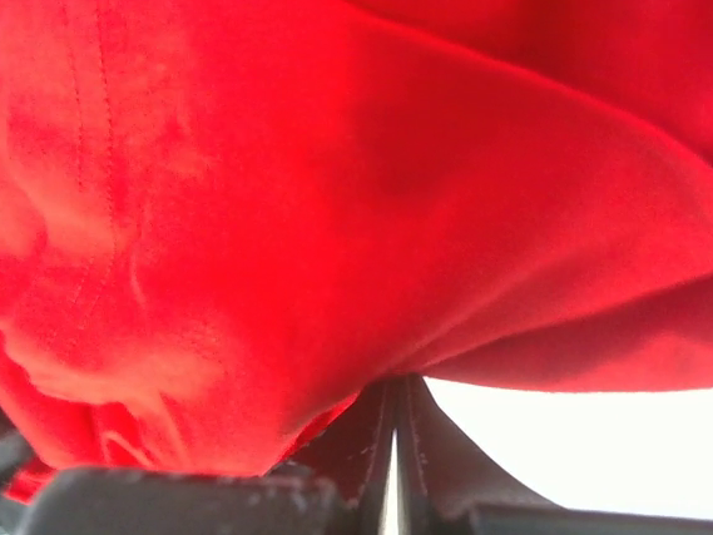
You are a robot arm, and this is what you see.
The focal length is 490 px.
Of pixel <427, 425> and pixel <618, 110>, the more distant from the viewpoint is pixel <618, 110>.
Seen from the camera, pixel <260, 142> lies at a depth of 11.9 centimetres.
Taking depth into account, pixel <326, 100> and pixel <127, 194> are 6.2 centimetres apart.
Taking pixel <326, 100> as the reference, pixel <127, 194> is farther away by 2.0 centimetres.
Pixel <258, 214> is at a depth of 12.6 centimetres.
The distance from the camera to pixel <406, 163> comes out to 12.0 centimetres.
